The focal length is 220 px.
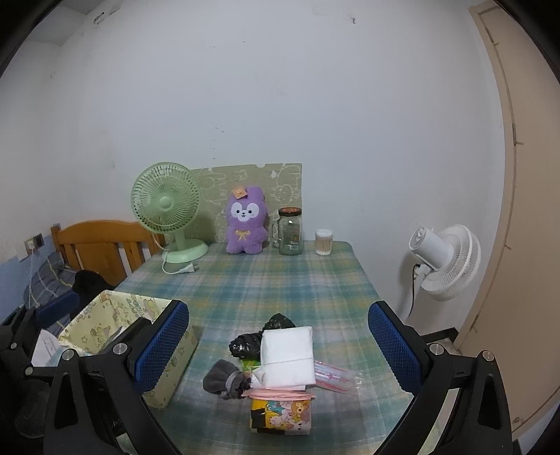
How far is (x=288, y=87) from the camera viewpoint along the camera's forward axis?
1.937 ft

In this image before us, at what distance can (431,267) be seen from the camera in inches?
24.23

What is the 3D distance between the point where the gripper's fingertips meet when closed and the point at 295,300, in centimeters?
34.7

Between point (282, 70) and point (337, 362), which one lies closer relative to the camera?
point (337, 362)

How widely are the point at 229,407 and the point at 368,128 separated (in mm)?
828

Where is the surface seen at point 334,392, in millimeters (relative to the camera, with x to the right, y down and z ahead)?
(79, 216, 244)

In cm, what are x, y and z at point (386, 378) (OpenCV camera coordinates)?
(16.5, 21.0, 24.8)

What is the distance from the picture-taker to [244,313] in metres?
0.425

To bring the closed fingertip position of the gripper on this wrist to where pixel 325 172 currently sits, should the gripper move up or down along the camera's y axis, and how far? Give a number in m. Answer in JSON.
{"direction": "up", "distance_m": 0.270}

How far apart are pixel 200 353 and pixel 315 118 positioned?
72.4 centimetres

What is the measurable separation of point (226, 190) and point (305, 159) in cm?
29.0

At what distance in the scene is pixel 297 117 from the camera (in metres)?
0.631

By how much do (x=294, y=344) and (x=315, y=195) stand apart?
21.96 inches

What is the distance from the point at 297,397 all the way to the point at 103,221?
3.408ft

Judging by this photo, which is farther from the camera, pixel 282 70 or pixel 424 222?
pixel 424 222

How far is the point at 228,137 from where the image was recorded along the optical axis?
663mm

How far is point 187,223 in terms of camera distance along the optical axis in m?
0.609

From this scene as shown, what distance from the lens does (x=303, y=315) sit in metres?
0.414

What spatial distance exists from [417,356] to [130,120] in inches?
40.10

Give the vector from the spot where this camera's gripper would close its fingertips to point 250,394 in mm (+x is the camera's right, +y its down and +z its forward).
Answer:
(-35, 152, 85)

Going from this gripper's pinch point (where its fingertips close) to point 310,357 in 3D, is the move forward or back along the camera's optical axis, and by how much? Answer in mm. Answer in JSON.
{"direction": "forward", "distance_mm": 120}

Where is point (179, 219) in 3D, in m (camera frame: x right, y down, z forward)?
(-0.289, -0.062, 0.586)

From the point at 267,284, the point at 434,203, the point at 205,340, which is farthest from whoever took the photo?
the point at 434,203

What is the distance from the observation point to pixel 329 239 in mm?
653

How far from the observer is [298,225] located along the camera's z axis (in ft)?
2.139

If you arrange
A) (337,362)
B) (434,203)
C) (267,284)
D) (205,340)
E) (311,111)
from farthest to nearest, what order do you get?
(434,203), (311,111), (267,284), (205,340), (337,362)

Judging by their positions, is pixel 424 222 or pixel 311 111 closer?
pixel 311 111
